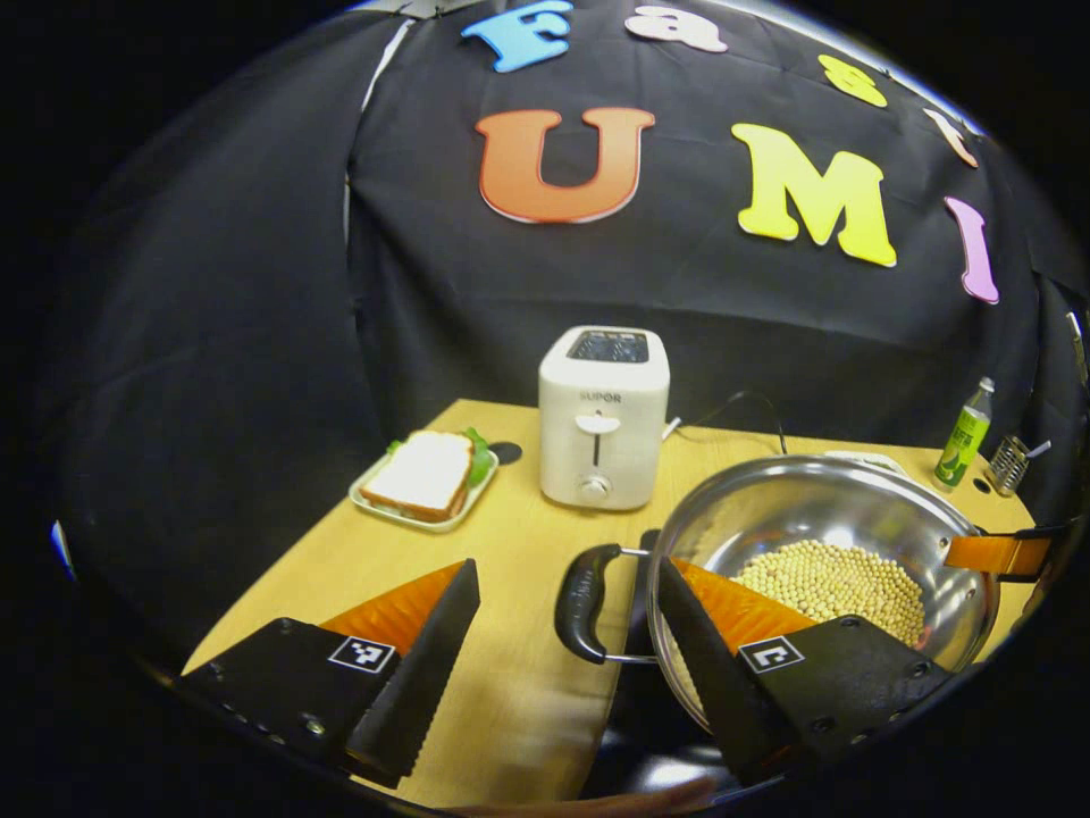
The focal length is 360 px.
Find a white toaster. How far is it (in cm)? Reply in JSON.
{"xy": [603, 367], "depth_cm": 28.0}
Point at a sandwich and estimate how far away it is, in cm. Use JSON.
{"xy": [416, 486], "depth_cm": 28.4}
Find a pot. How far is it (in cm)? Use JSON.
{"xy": [789, 498], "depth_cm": 23.3}
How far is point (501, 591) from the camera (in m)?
0.23
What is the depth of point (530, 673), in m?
0.17
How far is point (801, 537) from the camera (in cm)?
23.0
